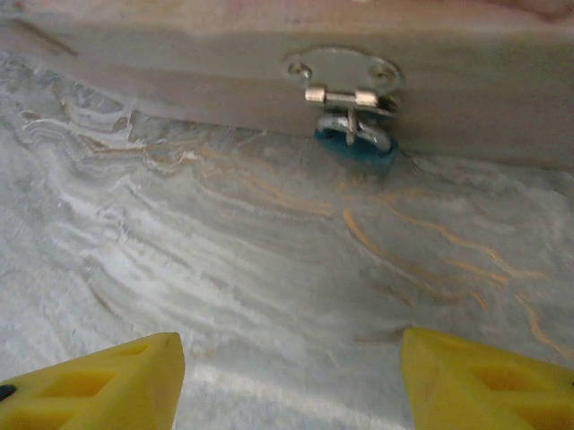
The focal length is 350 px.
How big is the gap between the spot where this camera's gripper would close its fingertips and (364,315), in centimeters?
5.1

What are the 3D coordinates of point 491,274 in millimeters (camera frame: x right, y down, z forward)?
(72, 21, 123)

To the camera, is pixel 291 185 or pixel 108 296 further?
pixel 108 296

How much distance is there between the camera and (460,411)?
0.064 meters

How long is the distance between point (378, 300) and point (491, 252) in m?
0.043

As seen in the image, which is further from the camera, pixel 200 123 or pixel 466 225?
pixel 200 123

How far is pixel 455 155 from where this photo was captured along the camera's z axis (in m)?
0.125

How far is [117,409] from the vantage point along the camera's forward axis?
61 mm

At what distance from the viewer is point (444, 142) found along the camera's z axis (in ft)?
0.363

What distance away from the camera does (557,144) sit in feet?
0.302

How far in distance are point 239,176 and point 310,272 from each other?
0.172ft

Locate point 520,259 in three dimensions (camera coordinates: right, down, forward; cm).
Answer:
(8.1, 1.5, 12.1)

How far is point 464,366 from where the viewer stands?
0.227ft

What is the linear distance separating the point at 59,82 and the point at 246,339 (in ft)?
0.568

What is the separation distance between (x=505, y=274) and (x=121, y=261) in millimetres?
167

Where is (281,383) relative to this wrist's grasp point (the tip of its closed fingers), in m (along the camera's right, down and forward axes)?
(-0.004, 0.035, 0.051)

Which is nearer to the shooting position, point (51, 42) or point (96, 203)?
point (51, 42)

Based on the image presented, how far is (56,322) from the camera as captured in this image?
7.25 inches

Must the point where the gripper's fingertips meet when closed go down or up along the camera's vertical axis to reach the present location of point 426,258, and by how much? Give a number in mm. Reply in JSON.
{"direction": "up", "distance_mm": 19}

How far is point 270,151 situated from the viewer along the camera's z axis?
0.497ft

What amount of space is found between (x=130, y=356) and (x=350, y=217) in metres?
0.092

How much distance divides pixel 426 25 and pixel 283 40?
2.4 cm

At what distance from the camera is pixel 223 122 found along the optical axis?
15.1cm

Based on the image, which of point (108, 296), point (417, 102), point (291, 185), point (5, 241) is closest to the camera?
point (417, 102)

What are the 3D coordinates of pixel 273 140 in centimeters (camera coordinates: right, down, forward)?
(-0.6, -3.2, 15.1)

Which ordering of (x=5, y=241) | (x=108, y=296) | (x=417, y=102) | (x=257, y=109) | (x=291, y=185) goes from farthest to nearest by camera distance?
(x=5, y=241)
(x=108, y=296)
(x=291, y=185)
(x=257, y=109)
(x=417, y=102)

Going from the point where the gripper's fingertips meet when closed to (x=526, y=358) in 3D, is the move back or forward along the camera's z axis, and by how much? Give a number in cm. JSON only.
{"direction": "back", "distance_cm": 2.1}
